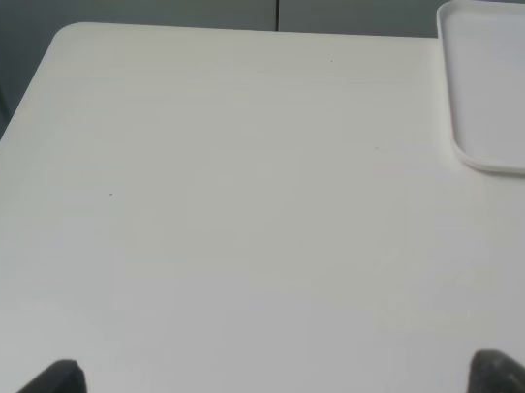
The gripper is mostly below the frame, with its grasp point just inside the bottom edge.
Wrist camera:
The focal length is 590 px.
### Would a 20 centimeters advance of the TCP along its approach vector fall short of the tray at pixel (501, 87)?
A. No B. Yes
B. Yes

### If you want to line up with the tray at pixel (501, 87), is it a left or a right move?
A. right B. left
A. right

